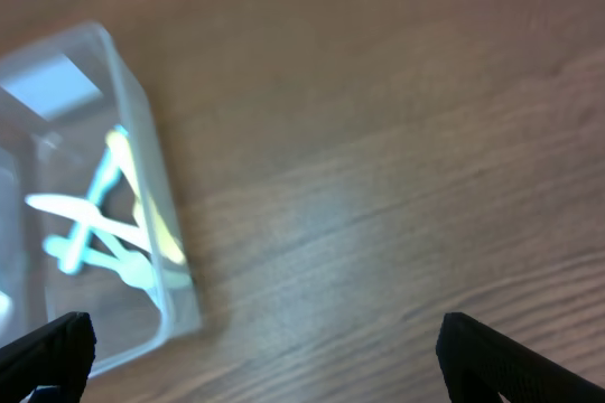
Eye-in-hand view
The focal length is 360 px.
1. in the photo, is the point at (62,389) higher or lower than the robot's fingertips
Lower.
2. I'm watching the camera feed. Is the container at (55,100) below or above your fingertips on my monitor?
Above.
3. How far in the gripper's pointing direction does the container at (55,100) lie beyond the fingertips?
Around 14.4 in.
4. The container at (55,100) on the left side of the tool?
Yes.
